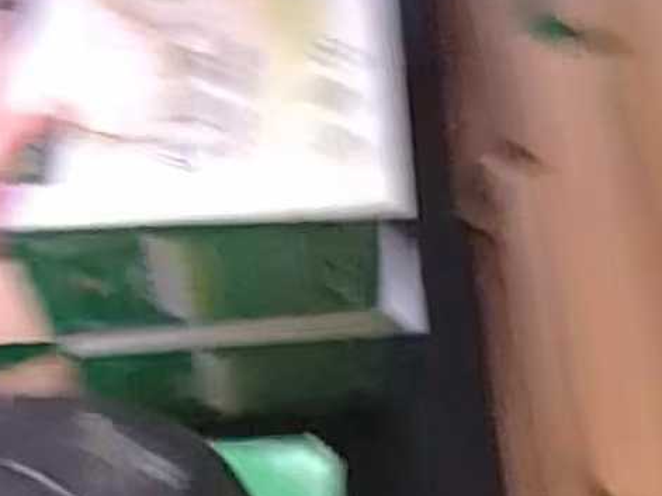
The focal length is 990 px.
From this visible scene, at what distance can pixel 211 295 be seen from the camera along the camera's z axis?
2.364 feet

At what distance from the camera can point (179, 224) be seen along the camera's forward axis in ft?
2.105

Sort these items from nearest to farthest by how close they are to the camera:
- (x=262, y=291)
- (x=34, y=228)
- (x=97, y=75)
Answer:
1. (x=34, y=228)
2. (x=262, y=291)
3. (x=97, y=75)

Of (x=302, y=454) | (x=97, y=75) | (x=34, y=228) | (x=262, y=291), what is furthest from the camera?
(x=97, y=75)

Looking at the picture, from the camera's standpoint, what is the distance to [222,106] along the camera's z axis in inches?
27.43

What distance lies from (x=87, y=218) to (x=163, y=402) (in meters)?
0.191

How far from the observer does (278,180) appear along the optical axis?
2.124ft

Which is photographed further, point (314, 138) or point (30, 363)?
point (30, 363)

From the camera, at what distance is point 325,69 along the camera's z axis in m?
0.707

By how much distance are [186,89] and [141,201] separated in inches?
4.21

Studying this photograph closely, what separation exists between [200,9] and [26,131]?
6.48 inches

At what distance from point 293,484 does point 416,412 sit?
0.323m

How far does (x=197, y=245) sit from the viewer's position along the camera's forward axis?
0.665 meters

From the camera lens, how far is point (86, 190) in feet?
2.168

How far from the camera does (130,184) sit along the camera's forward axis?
66.0 centimetres

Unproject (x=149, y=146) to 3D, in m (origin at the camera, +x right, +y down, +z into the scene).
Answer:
(-0.124, -0.069, 0.680)

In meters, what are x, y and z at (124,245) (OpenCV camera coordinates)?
(-0.137, -0.002, 0.664)

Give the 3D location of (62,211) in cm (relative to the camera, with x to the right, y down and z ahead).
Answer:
(-17.4, -2.4, 64.6)

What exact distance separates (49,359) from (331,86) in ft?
0.963

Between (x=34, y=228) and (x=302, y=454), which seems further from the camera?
(x=34, y=228)

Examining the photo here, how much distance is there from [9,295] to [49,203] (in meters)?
0.122

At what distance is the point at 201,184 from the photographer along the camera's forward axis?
25.70 inches

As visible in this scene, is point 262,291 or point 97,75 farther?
point 97,75
